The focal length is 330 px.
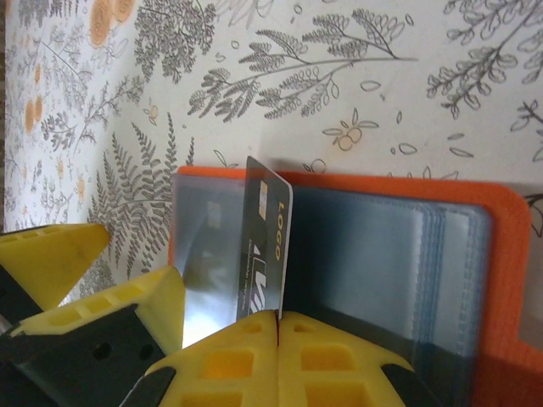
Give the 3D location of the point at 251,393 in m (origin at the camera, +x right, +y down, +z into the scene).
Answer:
(-0.004, 0.033, 0.056)

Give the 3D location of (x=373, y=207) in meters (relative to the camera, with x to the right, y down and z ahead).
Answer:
(0.028, 0.001, 0.093)

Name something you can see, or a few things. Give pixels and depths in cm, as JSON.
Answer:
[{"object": "open card holder", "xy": [501, 280], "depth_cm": 7.6}, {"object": "orange card holder", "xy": [509, 254], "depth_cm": 7.5}]

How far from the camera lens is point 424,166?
9.2 centimetres

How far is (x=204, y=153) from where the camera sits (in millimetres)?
159

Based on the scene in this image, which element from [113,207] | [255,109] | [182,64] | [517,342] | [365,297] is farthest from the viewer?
[113,207]

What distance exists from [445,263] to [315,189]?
0.045 meters

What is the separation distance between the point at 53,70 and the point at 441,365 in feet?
1.300

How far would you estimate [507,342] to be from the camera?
0.075 meters

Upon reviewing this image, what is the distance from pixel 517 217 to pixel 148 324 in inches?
4.80

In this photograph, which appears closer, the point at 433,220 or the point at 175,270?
the point at 433,220

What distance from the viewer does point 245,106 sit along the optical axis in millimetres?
140

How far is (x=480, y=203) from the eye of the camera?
0.259 ft

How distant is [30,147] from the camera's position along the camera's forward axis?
38.5cm

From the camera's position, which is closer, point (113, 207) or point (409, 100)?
point (409, 100)

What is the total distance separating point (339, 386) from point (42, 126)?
40.5 centimetres

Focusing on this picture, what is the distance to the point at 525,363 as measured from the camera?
0.243 ft

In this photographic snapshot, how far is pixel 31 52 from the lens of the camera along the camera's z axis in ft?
1.241
